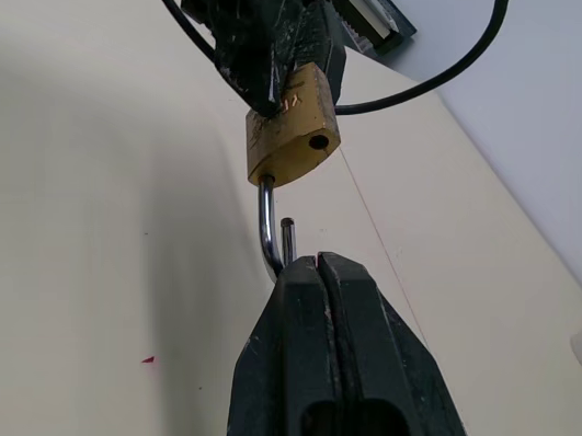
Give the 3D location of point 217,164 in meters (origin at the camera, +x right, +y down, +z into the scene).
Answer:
(-0.054, -0.039, 0.318)

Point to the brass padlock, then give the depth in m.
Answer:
[293,129], 0.116 m

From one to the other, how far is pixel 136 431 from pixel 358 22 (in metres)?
0.182

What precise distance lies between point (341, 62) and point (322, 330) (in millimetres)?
105

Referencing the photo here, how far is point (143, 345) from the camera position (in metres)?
0.199

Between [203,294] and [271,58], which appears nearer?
[271,58]

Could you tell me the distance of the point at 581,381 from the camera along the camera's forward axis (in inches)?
16.34

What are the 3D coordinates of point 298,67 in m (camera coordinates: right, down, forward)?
(0.002, -0.042, 0.122)

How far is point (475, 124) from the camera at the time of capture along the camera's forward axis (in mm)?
748

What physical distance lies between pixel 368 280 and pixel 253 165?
6.0 centimetres

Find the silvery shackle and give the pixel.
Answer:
[272, 227]

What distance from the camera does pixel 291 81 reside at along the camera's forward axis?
121 mm

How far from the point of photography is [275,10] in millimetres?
114

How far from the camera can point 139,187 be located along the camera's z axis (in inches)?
10.33

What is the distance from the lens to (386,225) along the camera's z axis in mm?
413

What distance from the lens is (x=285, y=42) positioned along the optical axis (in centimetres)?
11.7

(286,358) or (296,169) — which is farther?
(296,169)

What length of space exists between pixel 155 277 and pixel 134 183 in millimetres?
68

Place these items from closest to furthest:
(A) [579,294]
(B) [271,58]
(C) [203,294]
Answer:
(B) [271,58] < (C) [203,294] < (A) [579,294]
